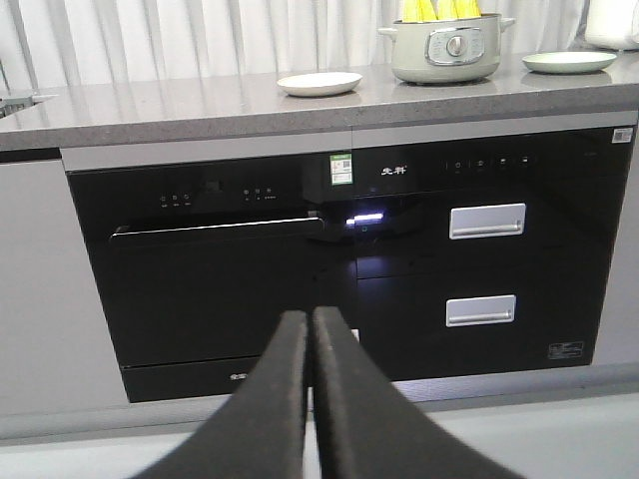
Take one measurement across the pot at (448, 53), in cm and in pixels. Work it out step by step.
Physical size: about 12.3 cm
Opposite edges: (446, 20), (451, 81)
Apparent size = sqrt((451 - 446)^2 + (81 - 20)^2) = 61 px
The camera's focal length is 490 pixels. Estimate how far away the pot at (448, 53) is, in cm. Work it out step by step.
Depth = focal length * physical size / apparent size = 490 * 12.3 / 61 = 98.8 cm
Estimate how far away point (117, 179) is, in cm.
101.3
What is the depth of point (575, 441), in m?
1.179
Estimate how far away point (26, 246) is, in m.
1.055
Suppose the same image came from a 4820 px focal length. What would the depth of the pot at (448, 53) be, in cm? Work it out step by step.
Depth = focal length * physical size / apparent size = 4820 * 12.3 / 61 = 971.9 cm
